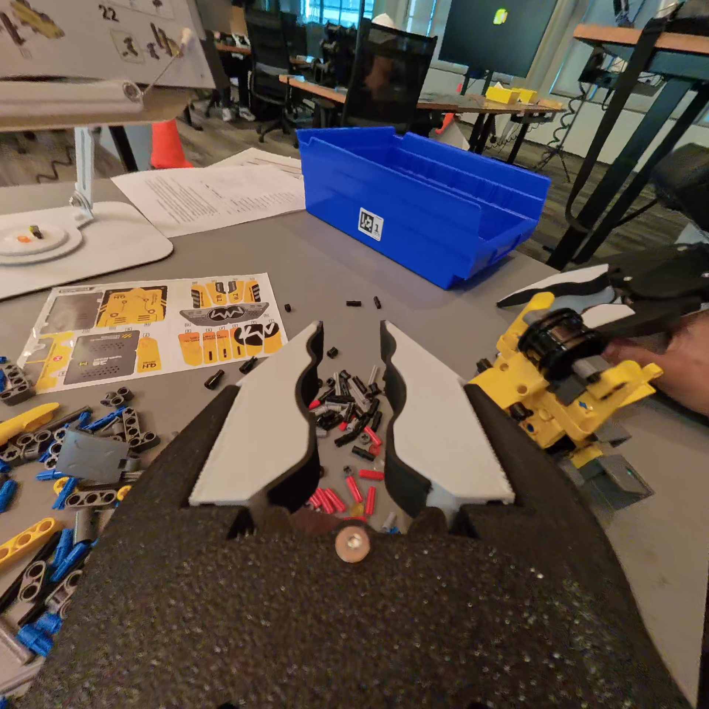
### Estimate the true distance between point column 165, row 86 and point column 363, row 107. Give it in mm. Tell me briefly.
Just about 1850 mm.

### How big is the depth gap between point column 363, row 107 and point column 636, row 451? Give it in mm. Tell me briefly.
About 1455 mm.

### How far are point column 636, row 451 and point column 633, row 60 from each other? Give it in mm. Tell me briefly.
Straight line: 1439 mm.

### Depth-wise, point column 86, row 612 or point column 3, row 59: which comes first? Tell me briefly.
It looks like point column 86, row 612 is nearer.

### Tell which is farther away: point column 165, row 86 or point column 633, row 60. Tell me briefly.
I think point column 633, row 60.

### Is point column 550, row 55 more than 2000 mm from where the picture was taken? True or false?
true

